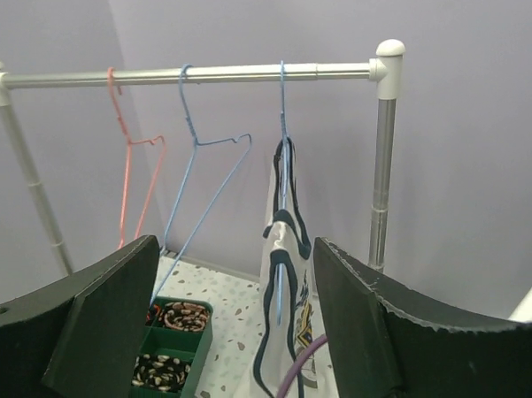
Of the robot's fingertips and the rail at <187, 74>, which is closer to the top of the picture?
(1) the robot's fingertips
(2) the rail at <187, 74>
2
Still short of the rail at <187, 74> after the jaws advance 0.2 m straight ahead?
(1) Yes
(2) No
1
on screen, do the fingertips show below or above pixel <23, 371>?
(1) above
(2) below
1
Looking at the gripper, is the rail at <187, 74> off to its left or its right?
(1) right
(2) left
2
